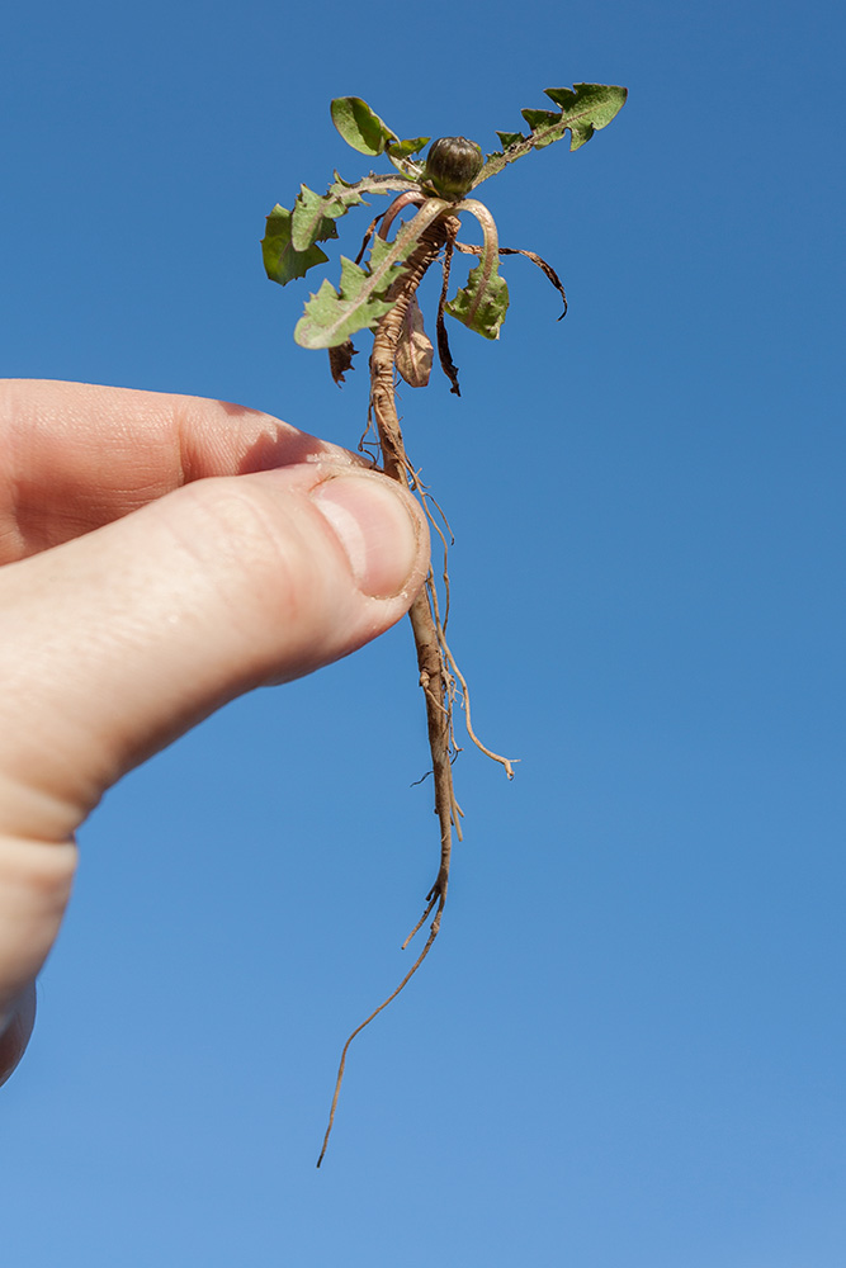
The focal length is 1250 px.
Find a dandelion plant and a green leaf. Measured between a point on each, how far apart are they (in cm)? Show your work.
Dandelion plant: pixel (414, 350), depth ≈ 13.9 cm
Green leaf: pixel (363, 287), depth ≈ 12.3 cm
Offset in the image plane ≈ 0.6 cm
Depth offset = 13.9 − 12.3 = 1.6 cm
Straight-line distance = √(offset in the image plane² + depth offset²) = √(0.6² + 1.6²) = 1.7 cm
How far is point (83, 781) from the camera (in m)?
0.099
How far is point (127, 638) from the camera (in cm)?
9.8
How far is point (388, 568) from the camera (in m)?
0.119
